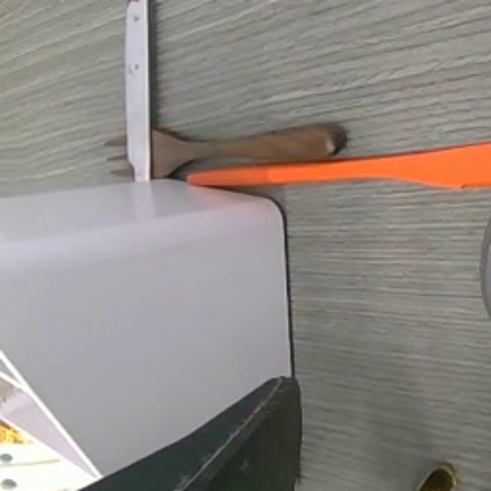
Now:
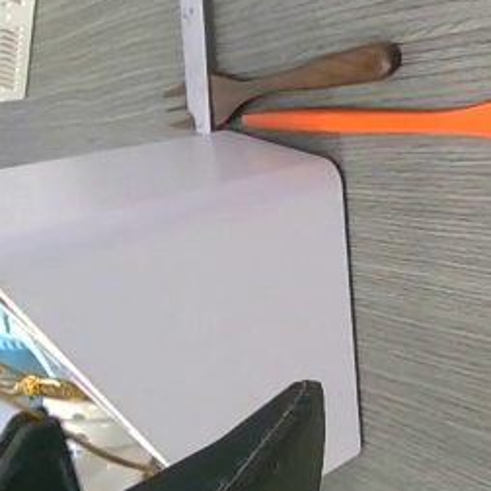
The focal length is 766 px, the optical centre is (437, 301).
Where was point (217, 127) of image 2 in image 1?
[157, 177]
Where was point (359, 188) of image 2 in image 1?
[300, 225]
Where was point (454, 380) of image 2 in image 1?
[391, 402]
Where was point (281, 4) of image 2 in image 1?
[227, 59]
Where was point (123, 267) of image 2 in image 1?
[79, 288]
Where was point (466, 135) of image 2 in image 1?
[402, 169]
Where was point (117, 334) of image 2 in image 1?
[70, 353]
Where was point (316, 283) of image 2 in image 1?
[257, 315]
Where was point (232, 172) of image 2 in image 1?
[180, 208]
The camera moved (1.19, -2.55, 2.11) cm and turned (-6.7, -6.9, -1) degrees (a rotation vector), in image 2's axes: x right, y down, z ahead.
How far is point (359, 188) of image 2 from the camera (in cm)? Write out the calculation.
In image 1: (300, 225)
Lens distortion: small
With the camera's turn undone = (300, 225) rotated by (6.7, 6.9, 1) degrees = (394, 133)
Parallax in y = 133 - 188 = -55 px
Pixels from centre = 133 - 301 = -168 px
Depth = (focal length * move down - pixels from centre * move ahead) / parallax = (766 * (-2.55) - (-168) * 2.11) / (-55) = (-1953.3 - (-354.48)) / (-55) = -1598.82 / (-55) = 29.1 cm
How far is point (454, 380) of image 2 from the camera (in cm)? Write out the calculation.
In image 1: (391, 402)
Lens distortion: small
With the camera's turn undone = (391, 402) rotated by (6.7, 6.9, 1) degrees = (482, 312)
Parallax in y = 312 - 380 = -68 px
Pixels from centre = 312 - 301 = 11 px
Depth = (focal length * move down - pixels from centre * move ahead) / parallax = (766 * (-2.55) - 11 * 2.11) / (-68) = (-1953.3 - 23.21) / (-68) = -1976.51 / (-68) = 29.1 cm
